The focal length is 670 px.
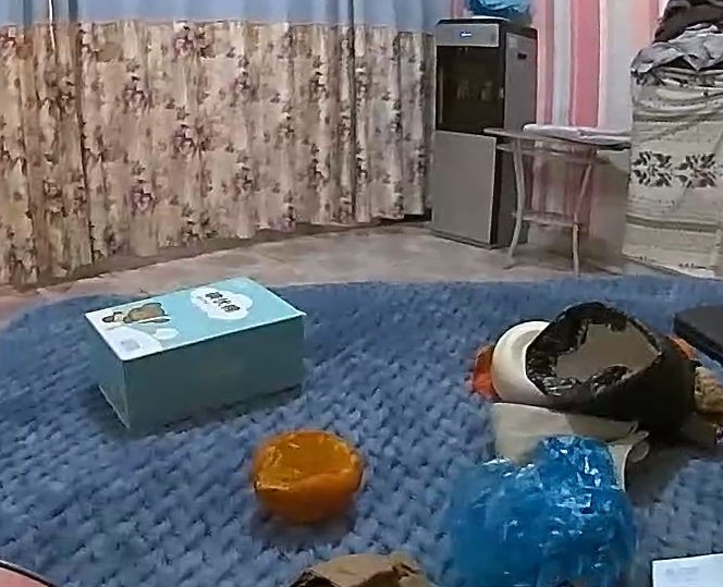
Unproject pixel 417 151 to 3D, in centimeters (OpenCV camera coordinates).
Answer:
(28.4, -69.7, 326.3)

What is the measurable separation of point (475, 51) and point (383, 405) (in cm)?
283.3

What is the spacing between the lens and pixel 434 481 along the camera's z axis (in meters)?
0.310

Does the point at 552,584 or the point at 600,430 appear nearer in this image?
the point at 552,584

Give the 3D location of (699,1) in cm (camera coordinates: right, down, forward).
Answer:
(119.7, -104.8, 198.2)

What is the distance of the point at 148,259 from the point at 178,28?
3.038ft

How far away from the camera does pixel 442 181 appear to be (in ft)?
10.400

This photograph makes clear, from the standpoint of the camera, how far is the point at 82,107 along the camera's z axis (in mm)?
2223

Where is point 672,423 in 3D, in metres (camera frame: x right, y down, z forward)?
(0.172, 0.064, 0.337)

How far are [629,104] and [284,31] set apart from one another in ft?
4.889

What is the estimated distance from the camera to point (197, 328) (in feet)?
1.174

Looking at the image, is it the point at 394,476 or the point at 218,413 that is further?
the point at 218,413

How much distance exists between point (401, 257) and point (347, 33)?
1045 millimetres

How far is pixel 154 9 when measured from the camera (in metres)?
2.303

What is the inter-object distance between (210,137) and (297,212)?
0.552 meters

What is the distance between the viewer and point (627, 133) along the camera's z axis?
246.1 centimetres

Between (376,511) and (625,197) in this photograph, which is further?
(625,197)

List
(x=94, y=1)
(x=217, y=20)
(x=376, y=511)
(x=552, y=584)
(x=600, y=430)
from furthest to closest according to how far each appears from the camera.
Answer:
(x=217, y=20), (x=94, y=1), (x=600, y=430), (x=376, y=511), (x=552, y=584)

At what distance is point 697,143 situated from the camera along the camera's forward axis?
6.744ft

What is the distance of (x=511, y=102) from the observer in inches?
113.98

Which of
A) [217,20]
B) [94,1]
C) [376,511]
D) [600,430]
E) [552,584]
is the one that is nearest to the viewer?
[552,584]

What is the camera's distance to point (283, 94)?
9.107ft

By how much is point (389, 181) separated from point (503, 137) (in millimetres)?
632
